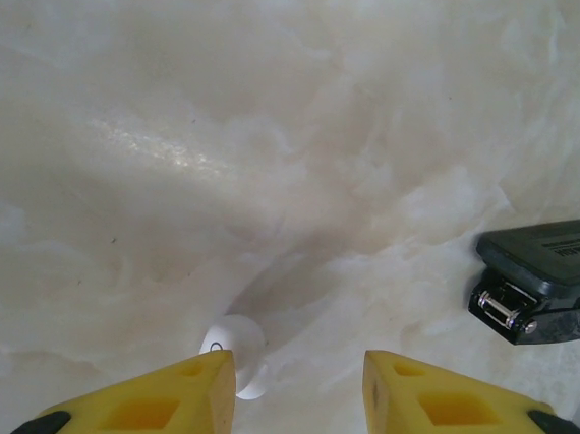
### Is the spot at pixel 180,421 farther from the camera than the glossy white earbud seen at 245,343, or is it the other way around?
That would be the glossy white earbud seen at 245,343.

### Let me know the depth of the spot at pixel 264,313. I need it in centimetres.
Around 11.6 cm.

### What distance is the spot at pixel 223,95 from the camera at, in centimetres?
It's about 9.1 cm away.

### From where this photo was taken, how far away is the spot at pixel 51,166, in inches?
Its depth is about 3.1 in.

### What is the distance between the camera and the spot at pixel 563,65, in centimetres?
It's 15.6 cm away.

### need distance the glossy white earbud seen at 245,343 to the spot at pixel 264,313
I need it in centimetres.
Looks like 1.4 cm.

